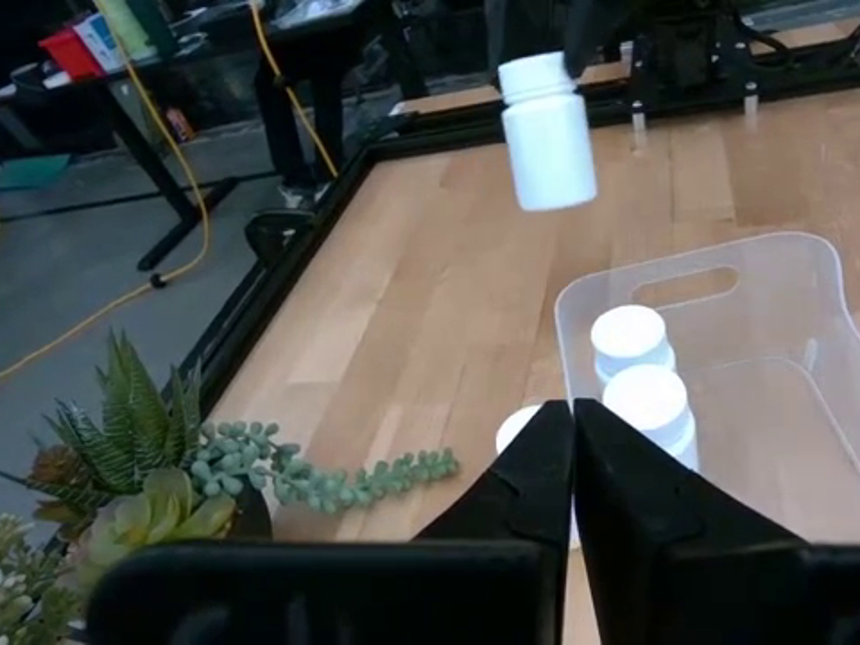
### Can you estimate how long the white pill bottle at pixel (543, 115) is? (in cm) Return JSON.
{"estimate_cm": 7.1}

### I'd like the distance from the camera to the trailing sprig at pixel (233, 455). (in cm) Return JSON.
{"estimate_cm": 29.9}

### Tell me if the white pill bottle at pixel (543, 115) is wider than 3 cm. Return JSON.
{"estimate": true}

